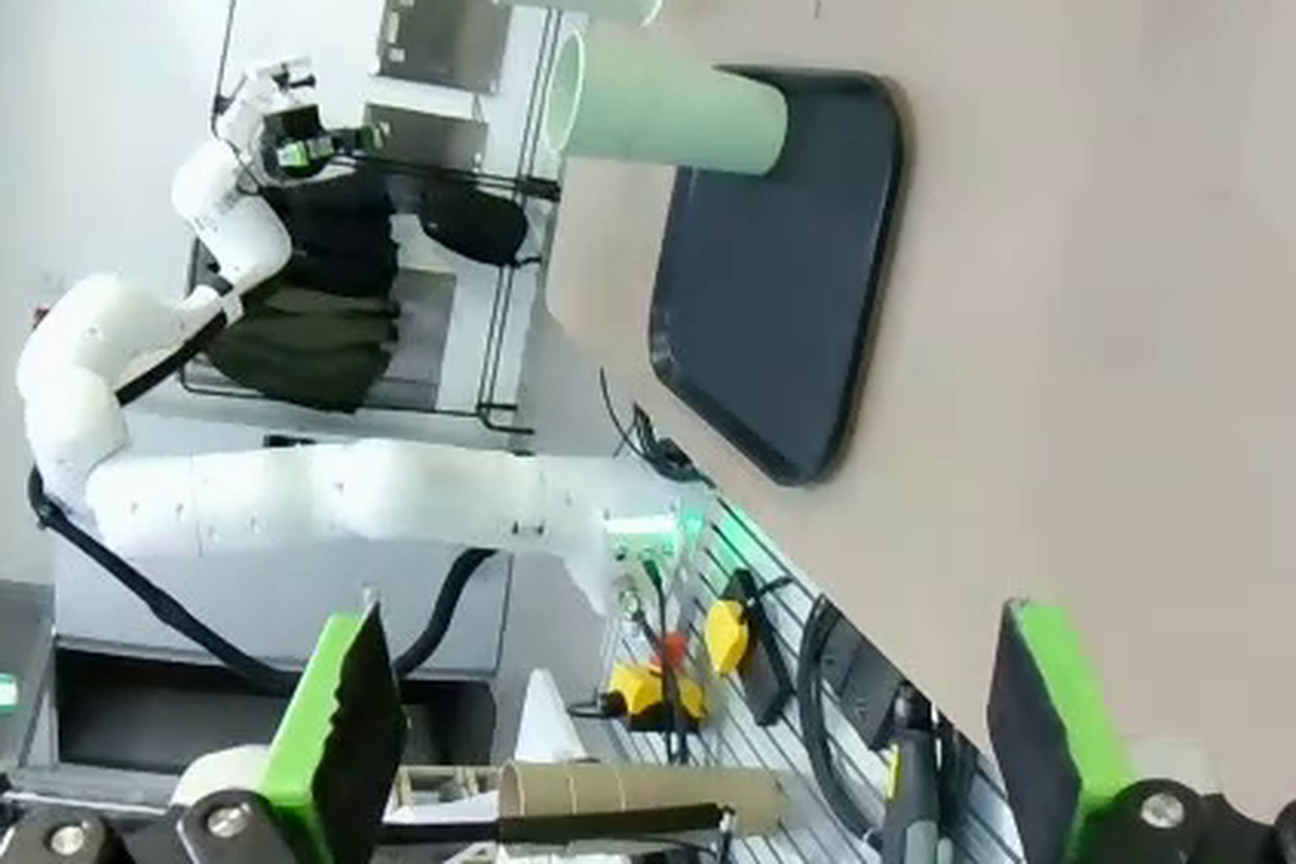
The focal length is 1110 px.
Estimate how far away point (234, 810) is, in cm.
9.1
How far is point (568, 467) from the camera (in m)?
1.207
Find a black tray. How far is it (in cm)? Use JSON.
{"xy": [785, 274], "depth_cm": 76.1}
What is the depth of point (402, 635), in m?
4.678
